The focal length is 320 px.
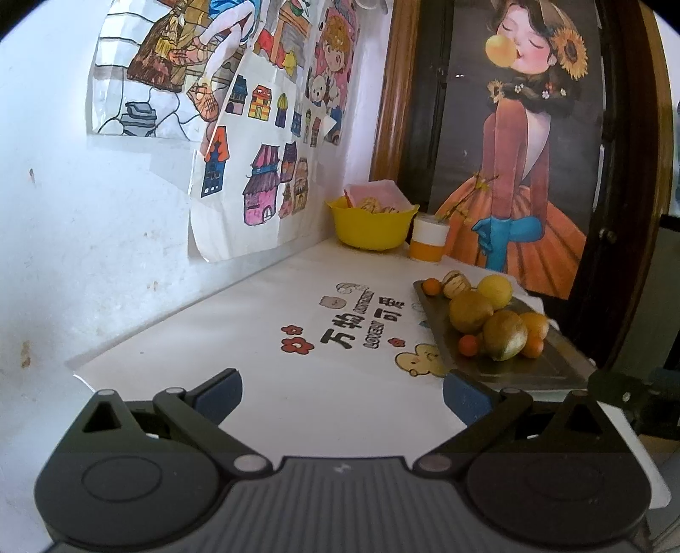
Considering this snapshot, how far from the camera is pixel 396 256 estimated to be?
2.295 feet

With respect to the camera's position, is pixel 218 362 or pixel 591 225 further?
pixel 591 225

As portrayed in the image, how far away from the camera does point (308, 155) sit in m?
0.538

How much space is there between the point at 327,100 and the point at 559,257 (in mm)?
904

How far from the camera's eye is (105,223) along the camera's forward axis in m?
0.192

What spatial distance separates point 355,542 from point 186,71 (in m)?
0.337

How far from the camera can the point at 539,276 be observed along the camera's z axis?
950mm

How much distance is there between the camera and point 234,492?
48 mm

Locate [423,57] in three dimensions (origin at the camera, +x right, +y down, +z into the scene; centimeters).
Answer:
(27.6, -80.2, 81.8)

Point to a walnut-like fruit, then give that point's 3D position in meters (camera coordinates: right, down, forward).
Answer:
(455, 281), at (0.173, -0.020, 0.462)

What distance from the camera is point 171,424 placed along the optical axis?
7.3cm

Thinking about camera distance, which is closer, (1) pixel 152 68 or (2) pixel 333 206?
(1) pixel 152 68

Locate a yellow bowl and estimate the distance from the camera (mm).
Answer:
(369, 227), 652 mm

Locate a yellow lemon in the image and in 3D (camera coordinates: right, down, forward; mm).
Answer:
[494,291], at (231, -5, 441)

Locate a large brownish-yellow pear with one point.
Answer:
(506, 335)

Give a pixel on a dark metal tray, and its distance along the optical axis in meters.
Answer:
(557, 361), 0.316 meters

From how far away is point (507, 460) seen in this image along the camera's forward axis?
55mm

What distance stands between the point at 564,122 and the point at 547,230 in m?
0.399

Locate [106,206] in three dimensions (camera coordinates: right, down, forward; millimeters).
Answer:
(-184, -68, 189)

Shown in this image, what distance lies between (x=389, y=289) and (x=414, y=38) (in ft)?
2.392

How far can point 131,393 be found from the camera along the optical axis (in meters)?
0.175

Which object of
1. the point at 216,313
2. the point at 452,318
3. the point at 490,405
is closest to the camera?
the point at 490,405
